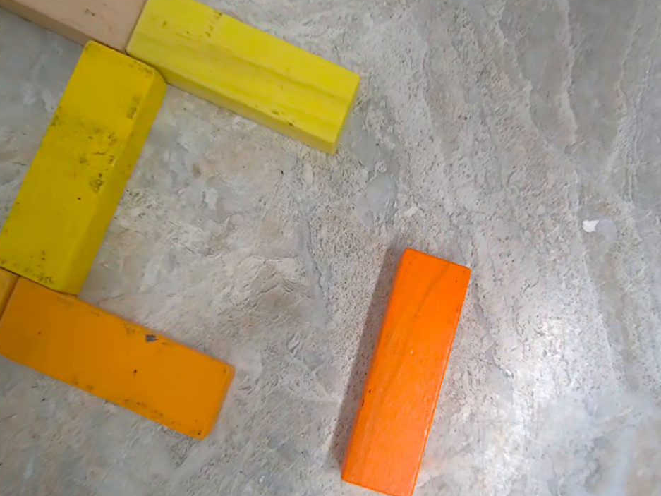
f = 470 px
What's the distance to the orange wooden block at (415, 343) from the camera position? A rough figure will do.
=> ~19 centimeters
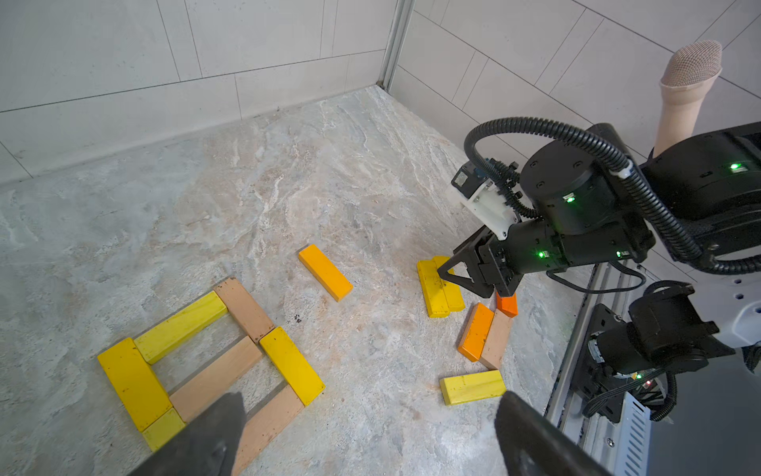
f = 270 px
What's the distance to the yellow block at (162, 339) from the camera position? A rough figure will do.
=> ~29 centimeters
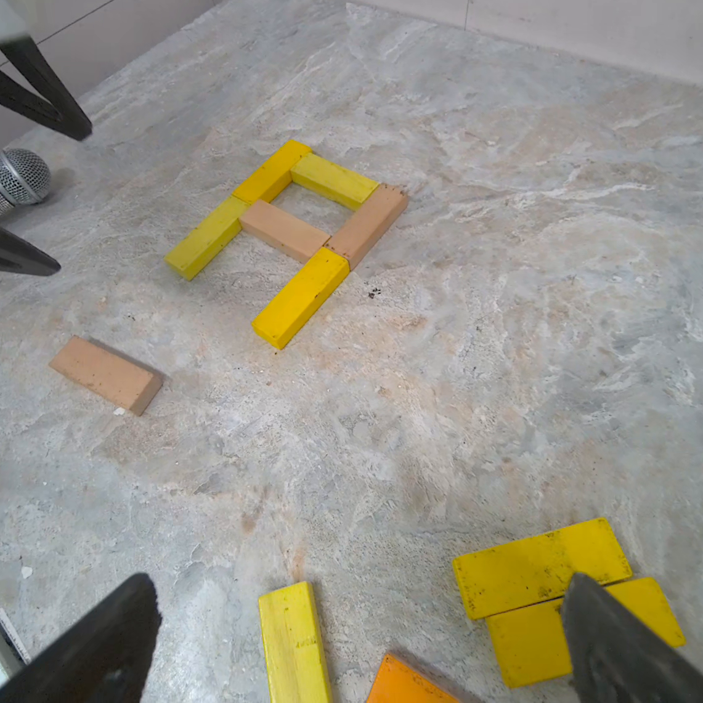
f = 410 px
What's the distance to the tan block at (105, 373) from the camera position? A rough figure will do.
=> ~32 centimeters
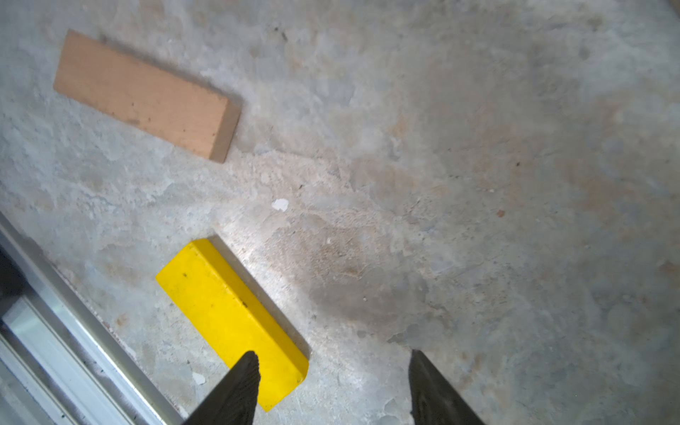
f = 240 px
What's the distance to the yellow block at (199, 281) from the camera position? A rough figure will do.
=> ~12 centimeters
